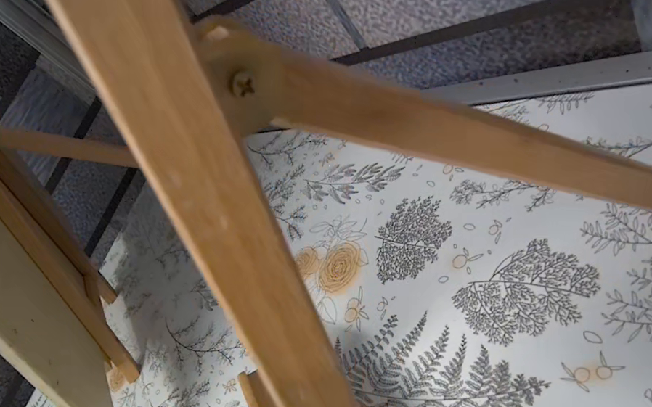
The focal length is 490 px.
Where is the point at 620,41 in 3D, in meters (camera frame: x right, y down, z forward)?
(0.184, -0.091, 0.333)

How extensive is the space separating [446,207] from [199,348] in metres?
0.248

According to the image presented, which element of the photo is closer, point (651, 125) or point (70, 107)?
point (651, 125)

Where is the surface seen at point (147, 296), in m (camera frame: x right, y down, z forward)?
(-0.205, 0.101, 0.541)

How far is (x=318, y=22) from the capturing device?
44.7cm

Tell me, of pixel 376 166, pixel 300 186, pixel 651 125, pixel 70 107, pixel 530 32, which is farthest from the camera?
pixel 70 107

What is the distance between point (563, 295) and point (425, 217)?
0.108m

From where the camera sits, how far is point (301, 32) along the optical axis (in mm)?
469

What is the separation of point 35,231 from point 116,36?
429mm

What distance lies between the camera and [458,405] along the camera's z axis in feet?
0.814

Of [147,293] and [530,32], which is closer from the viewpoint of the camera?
[530,32]

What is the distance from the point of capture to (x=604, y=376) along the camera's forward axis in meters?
0.215

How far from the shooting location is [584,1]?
0.326m

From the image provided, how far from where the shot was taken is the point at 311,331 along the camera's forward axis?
100mm

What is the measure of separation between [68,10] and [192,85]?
0.020m

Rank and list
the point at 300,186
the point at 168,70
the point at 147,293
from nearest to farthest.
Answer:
the point at 168,70 < the point at 300,186 < the point at 147,293

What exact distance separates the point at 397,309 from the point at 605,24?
0.208 m

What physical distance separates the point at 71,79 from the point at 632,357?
73.8 cm

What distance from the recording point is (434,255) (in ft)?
1.030

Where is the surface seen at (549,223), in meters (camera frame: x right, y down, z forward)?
(0.123, 0.013, 0.275)

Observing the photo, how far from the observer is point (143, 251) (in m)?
0.611

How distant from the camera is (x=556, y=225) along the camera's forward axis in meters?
0.272
